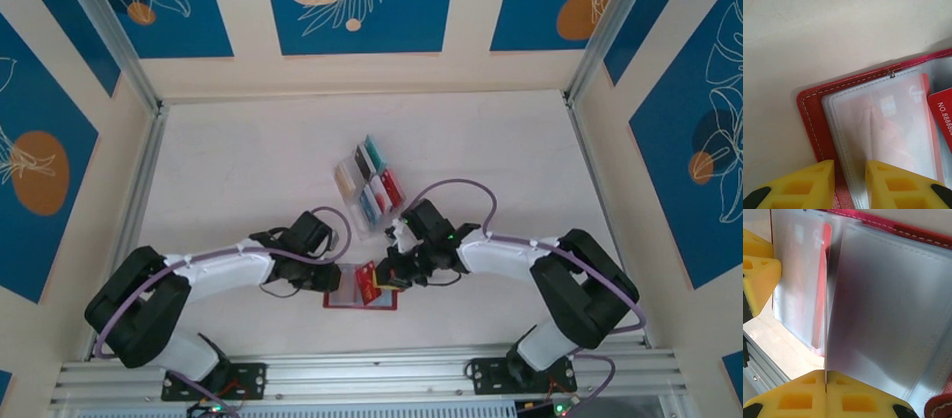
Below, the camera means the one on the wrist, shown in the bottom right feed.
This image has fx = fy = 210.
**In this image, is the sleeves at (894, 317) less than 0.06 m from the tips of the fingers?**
yep

